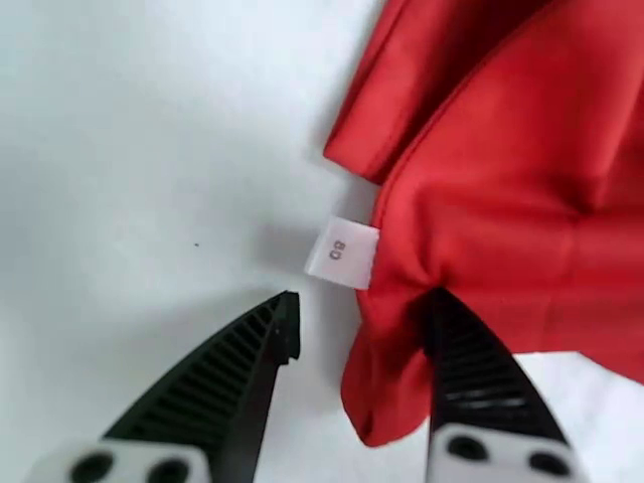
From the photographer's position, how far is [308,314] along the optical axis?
0.146m

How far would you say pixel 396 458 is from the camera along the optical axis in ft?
0.516

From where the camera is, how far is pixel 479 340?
10.6 cm

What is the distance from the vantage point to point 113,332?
15.5 cm

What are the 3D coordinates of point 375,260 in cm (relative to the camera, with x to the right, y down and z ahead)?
(1.6, 0.6, 13.5)

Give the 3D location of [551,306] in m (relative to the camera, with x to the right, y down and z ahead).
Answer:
(0.068, 0.019, 0.135)

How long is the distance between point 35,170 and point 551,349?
6.52 inches

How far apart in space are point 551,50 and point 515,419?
0.306 ft

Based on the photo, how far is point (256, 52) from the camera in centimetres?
12.4

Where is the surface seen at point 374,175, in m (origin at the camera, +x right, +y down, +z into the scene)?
(0.016, -0.019, 0.133)

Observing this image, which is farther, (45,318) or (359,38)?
(45,318)

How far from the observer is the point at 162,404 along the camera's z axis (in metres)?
0.091

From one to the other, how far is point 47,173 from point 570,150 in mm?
153

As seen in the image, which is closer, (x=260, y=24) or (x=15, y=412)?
(x=260, y=24)

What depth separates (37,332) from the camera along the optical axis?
0.158 metres

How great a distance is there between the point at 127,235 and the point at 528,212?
122 millimetres

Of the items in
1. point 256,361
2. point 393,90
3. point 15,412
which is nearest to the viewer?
point 256,361

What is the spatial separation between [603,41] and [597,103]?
1.5cm

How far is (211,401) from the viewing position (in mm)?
90

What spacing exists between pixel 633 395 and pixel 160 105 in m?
0.167

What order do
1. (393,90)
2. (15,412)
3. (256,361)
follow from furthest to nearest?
(15,412)
(393,90)
(256,361)

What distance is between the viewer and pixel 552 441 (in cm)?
7.8

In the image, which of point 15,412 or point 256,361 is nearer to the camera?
point 256,361
